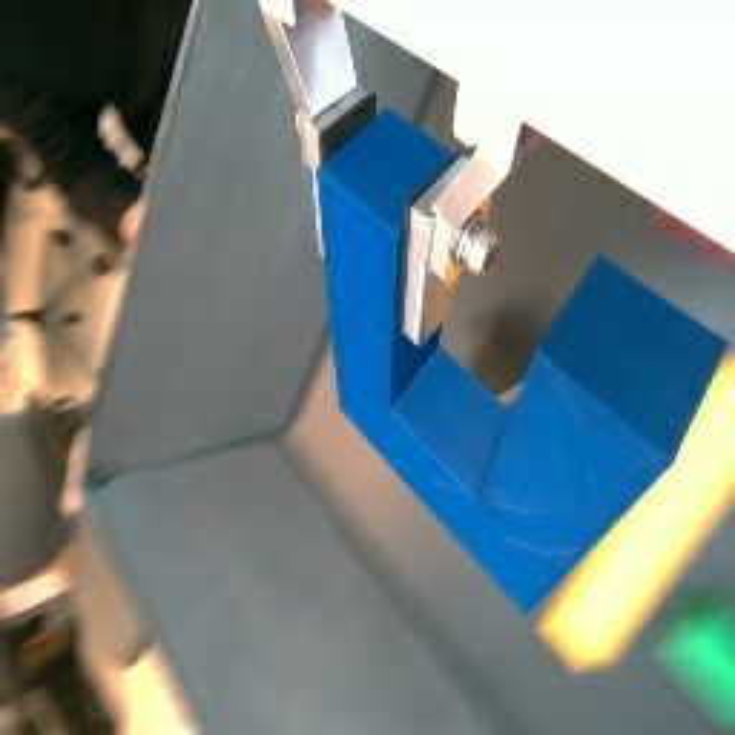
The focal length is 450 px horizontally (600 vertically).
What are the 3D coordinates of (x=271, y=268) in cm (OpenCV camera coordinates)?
(-9.0, -7.6, 45.8)

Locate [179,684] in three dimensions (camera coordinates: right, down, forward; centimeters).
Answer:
(-17.4, 23.1, 42.9)

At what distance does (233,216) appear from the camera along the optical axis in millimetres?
409

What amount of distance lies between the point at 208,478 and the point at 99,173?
1.573ft

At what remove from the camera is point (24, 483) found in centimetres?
159.4

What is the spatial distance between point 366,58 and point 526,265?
0.667ft

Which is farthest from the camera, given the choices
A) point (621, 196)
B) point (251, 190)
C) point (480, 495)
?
point (251, 190)

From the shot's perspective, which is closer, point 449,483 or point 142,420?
point 449,483

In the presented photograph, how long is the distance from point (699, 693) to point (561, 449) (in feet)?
1.135

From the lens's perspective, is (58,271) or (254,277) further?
(58,271)

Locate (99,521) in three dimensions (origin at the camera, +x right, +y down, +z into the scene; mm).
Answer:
(-294, 131, 501)

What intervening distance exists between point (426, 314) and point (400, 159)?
0.034 metres

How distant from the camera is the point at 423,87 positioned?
42.5cm

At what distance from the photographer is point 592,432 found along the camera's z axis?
0.326ft

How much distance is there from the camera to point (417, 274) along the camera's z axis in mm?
121

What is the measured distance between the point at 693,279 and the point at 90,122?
2.780 ft

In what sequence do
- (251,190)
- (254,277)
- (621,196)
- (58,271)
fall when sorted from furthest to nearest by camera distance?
(58,271) > (254,277) > (251,190) > (621,196)

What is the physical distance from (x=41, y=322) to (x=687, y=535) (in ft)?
11.530

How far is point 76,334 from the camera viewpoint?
268.1 centimetres

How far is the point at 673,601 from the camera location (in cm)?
33.9

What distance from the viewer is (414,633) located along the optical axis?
1.446ft

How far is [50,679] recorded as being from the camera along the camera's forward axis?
2.834 meters

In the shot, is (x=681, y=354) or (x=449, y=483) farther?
(x=449, y=483)
